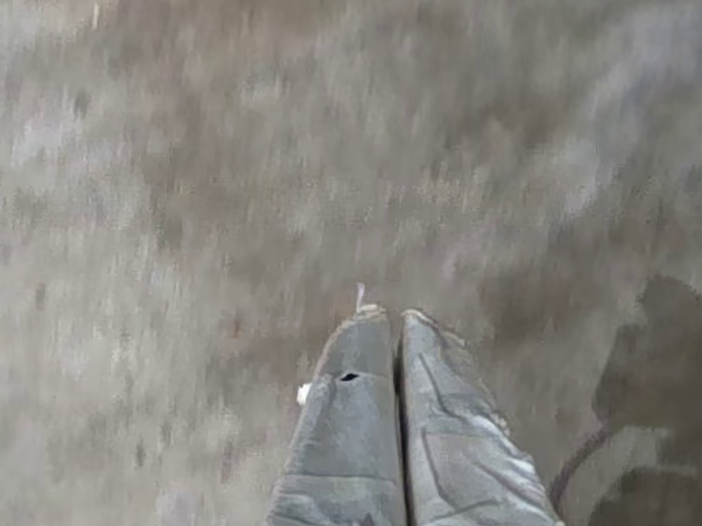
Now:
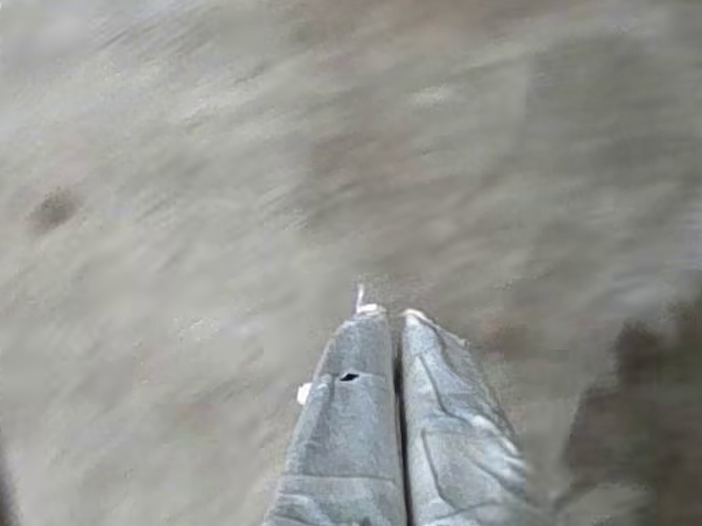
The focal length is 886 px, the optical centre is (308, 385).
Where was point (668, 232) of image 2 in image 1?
[517, 191]
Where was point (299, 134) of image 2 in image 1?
[136, 154]
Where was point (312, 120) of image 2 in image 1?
[146, 139]
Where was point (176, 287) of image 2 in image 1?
[45, 324]
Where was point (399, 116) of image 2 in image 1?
[231, 121]
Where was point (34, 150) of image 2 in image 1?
out of view
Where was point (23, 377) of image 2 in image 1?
out of view
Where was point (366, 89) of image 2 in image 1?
[194, 99]
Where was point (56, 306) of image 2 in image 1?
out of view
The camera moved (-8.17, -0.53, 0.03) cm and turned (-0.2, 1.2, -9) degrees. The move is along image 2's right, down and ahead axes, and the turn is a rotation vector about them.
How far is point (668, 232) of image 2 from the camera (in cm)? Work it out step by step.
In image 1: (517, 191)
Lens distortion: small
Without the rotation = (517, 191) rotated by (0.2, -1.2, 9) degrees = (526, 222)
Shift in x = 526 - 668 = -142 px
Pixels from centre = 526 - 308 = 218 px
Depth = (focal length · move right - pixels from centre · move ahead) / shift = (886 · (-8.17) - 218 · 0.03) / (-142) = (-7238.62 - 6.54) / (-142) = -7245.16 / (-142) = 51.0 cm
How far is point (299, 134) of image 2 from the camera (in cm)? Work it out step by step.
In image 1: (136, 154)
Lens distortion: small
Without the rotation = (136, 154) rotated by (0.2, -1.2, 9) degrees = (155, 124)
Shift in x = 155 - 299 = -144 px
Pixels from centre = 155 - 308 = -153 px
Depth = (focal length · move right - pixels from centre · move ahead) / shift = (886 · (-8.17) - (-153) · 0.03) / (-144) = (-7238.62 - (-4.59)) / (-144) = -7234.03 / (-144) = 50.2 cm
